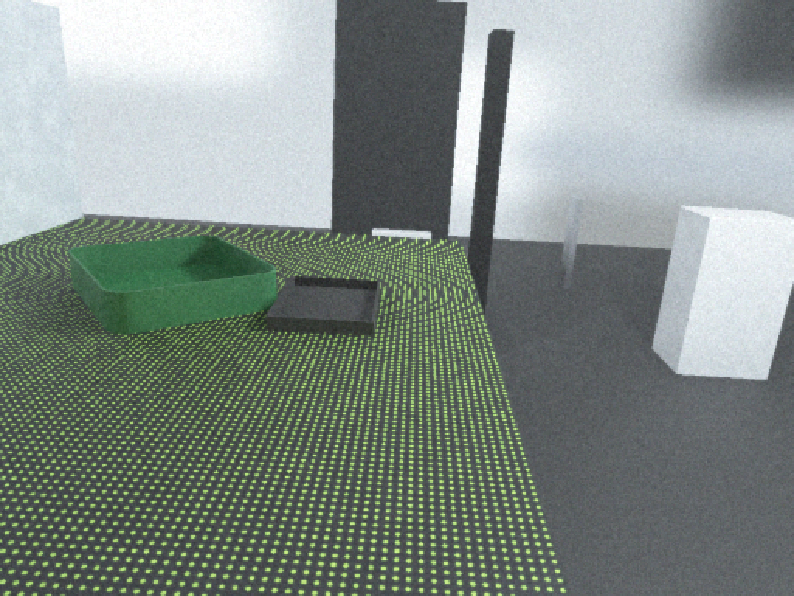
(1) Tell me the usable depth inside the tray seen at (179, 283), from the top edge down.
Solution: 5.9 cm
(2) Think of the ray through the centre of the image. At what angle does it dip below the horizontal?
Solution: 18°
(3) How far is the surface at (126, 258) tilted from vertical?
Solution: 0°
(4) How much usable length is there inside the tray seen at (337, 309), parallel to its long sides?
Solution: 21.2 cm
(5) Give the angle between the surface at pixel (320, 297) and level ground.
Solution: 0°
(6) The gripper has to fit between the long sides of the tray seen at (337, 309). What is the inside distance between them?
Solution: 15.3 cm
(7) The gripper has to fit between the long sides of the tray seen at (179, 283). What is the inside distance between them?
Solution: 26.0 cm
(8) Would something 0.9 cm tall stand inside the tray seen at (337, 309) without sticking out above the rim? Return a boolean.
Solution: true
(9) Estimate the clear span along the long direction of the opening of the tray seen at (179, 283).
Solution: 29.4 cm
